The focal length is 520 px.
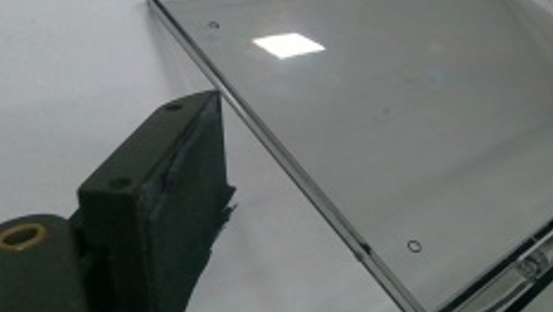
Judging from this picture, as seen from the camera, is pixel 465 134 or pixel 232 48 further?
pixel 465 134

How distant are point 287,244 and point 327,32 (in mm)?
85

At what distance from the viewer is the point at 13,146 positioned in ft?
0.426

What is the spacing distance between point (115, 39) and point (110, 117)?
1.04 inches

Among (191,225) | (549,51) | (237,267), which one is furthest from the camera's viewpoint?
(549,51)

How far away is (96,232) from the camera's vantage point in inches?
2.75

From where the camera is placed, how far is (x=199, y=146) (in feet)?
0.288

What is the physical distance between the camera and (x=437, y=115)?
19.0 centimetres

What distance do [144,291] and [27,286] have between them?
1.6 centimetres

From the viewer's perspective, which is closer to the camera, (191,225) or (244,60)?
(191,225)

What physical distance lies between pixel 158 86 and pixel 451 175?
0.102 metres

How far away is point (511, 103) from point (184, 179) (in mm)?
175

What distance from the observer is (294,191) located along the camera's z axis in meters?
0.151

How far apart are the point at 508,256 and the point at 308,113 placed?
0.255 feet

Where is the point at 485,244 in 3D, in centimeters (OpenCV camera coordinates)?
(6.9, 2.9, 16.7)

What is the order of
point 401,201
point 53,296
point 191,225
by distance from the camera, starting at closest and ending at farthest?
point 53,296, point 191,225, point 401,201

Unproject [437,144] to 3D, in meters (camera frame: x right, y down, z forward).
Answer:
(0.059, -0.004, 0.183)

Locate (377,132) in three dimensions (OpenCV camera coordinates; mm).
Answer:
(35, -8, 174)

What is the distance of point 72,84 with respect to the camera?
0.468 feet

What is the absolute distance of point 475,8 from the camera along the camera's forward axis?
0.773ft

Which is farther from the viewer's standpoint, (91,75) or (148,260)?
(91,75)

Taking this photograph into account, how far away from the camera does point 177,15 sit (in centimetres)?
16.6

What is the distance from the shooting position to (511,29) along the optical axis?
0.785 ft
